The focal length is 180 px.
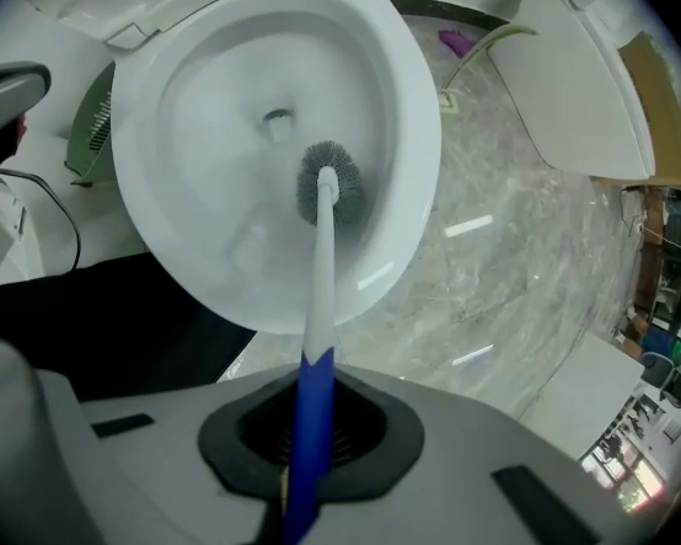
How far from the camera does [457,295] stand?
0.600 metres

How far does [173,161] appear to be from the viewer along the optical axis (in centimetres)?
17.7

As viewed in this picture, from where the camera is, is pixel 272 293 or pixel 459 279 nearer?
pixel 272 293

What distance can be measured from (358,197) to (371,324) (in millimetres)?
463

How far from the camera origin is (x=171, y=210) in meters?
0.150

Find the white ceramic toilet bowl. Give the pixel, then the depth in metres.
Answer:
(416, 127), 0.128 metres

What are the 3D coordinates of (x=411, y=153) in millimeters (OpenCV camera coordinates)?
(59, -96, 134)

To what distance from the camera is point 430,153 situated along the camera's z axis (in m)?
0.133

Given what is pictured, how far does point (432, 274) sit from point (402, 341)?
246mm

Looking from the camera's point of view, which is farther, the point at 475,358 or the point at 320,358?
the point at 475,358

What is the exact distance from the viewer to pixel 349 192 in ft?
0.688

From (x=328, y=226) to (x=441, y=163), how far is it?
22.39 inches

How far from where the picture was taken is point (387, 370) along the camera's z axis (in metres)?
0.641

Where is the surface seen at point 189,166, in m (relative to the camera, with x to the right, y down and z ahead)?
(-0.217, -0.159, 0.201)

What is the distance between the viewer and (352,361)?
61.5 cm

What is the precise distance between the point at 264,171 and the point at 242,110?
14.8cm

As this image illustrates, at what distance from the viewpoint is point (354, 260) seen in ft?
0.508

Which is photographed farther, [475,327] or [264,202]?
[475,327]

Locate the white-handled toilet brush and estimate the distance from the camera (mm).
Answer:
(322, 250), 126 mm
